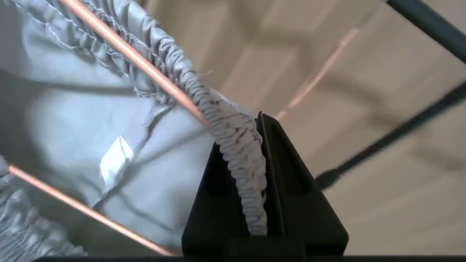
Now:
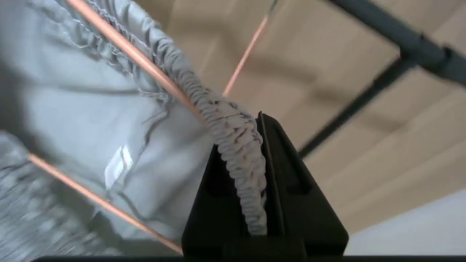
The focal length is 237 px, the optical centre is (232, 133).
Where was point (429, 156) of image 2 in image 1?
out of view
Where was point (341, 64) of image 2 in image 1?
[407, 91]
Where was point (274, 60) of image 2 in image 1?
[341, 77]
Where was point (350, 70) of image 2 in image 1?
[416, 98]
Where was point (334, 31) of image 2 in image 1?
[405, 57]
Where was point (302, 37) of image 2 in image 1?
[372, 59]
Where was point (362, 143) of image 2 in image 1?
[417, 178]
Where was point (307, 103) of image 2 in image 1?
[364, 125]
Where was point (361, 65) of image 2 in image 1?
[428, 95]
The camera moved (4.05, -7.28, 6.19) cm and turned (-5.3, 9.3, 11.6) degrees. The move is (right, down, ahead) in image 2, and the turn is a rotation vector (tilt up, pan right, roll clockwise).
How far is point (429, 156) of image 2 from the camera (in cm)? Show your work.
Match in image 1: out of view, so can't triangulate
Depth ≈ 72.7 cm
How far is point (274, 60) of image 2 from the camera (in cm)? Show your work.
Match in image 1: (341, 77)
Lens distortion: small
With the camera's turn undone = (341, 77) rotated by (5.3, -9.3, -11.6) degrees = (285, 40)
Parallax in y = 40 - 60 = -20 px
Pixels from centre = 40 - 133 = -93 px
Depth = (focal length * move down - pixels from centre * move ahead) / parallax = (237 * (-7.28) - (-93) * 6.19) / (-20) = (-1725.36 - (-575.67)) / (-20) = -1149.69 / (-20) = 57.5 cm
